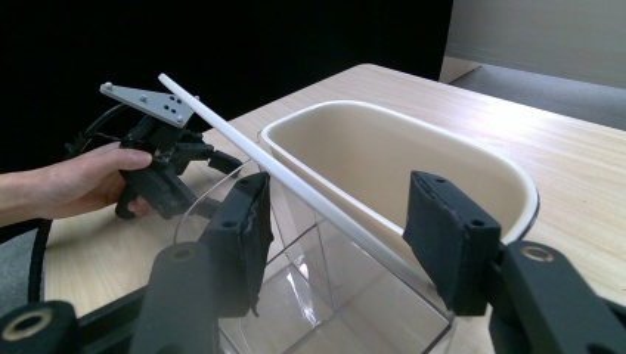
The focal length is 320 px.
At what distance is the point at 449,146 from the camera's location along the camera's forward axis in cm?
18.6

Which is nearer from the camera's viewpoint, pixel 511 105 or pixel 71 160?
pixel 71 160

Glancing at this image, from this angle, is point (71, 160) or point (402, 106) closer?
point (71, 160)

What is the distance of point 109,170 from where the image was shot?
0.988ft

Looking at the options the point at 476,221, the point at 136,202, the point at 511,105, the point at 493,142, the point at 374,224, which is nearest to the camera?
the point at 476,221

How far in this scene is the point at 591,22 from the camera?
51.12 inches

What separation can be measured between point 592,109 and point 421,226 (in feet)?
5.79

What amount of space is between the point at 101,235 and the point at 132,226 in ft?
0.12

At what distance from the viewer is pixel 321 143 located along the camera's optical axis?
0.25m

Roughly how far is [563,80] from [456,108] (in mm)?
1577

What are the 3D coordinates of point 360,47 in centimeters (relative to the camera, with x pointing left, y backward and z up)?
(-15.6, -103.2, 41.5)

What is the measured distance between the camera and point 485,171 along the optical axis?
0.17m

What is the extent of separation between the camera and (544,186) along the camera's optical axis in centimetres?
33.1

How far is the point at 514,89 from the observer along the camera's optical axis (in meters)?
1.65

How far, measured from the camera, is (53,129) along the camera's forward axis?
649 mm

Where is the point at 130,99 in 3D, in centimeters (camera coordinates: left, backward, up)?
(16.0, -28.0, 6.8)

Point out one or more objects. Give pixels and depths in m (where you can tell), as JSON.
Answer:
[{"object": "container", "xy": [325, 295], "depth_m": 0.263}, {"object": "white bar", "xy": [282, 173]}, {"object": "tub", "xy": [384, 155], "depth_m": 0.231}]

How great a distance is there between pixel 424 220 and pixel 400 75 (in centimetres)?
57.6
